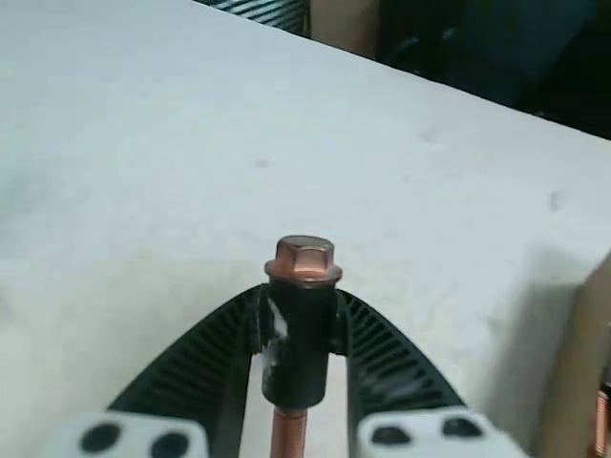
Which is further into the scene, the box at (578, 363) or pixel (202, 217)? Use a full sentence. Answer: For the box at (578, 363) versus pixel (202, 217), the deeper object is pixel (202, 217).
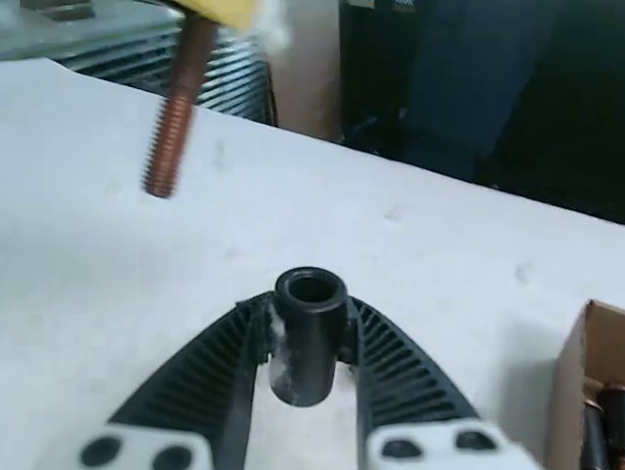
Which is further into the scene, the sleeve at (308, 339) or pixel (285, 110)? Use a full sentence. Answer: For the sleeve at (308, 339) versus pixel (285, 110), the deeper object is pixel (285, 110).
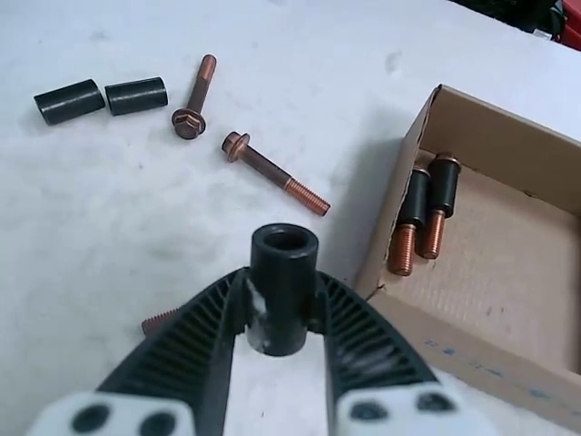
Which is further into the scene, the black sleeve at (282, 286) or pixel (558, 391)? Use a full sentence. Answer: For the black sleeve at (282, 286) versus pixel (558, 391), the deeper object is pixel (558, 391).
